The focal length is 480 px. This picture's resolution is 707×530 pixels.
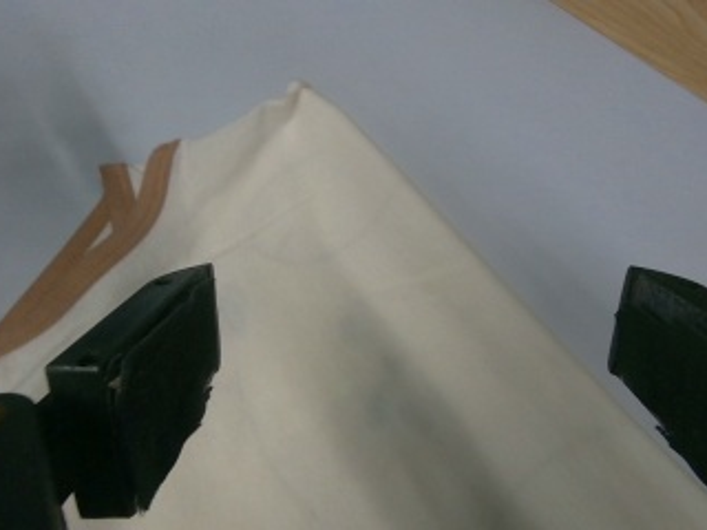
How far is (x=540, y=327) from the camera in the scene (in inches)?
7.04

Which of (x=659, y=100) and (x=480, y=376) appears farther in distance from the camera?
(x=659, y=100)

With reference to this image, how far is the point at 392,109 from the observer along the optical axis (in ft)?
0.784

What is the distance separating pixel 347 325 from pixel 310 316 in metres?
0.015

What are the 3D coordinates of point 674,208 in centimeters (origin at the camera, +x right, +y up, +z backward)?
(13.6, 2.4, -19.8)

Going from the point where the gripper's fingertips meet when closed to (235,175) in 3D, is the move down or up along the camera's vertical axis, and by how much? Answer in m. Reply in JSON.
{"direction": "up", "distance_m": 0.048}

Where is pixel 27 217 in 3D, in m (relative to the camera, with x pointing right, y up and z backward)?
(-0.152, 0.022, -0.226)

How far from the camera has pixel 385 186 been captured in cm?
21.6

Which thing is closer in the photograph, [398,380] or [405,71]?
[398,380]

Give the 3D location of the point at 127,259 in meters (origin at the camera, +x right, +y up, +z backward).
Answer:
(-0.097, 0.002, -0.208)

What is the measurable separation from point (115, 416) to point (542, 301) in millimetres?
159

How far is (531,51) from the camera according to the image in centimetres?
25.0

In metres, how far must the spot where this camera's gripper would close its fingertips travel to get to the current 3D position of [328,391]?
0.077

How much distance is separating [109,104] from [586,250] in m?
0.248

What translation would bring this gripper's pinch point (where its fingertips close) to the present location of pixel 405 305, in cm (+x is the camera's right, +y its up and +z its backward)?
(0.9, -1.0, -7.6)

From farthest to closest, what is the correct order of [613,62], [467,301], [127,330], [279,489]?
[613,62], [467,301], [279,489], [127,330]

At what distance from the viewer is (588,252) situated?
19.2 cm

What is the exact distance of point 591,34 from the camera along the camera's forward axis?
25.3 cm

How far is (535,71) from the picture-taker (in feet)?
0.796

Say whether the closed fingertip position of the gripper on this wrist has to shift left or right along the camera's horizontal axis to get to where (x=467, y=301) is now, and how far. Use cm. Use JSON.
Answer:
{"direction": "right", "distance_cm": 3.3}

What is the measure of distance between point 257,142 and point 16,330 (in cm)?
13.0

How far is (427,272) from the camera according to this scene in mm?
194

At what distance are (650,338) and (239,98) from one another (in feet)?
0.745

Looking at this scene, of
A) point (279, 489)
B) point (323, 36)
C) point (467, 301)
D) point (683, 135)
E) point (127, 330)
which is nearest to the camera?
point (127, 330)

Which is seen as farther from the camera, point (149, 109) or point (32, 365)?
point (149, 109)

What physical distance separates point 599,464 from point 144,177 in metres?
0.222

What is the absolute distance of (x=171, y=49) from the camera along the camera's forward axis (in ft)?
0.905
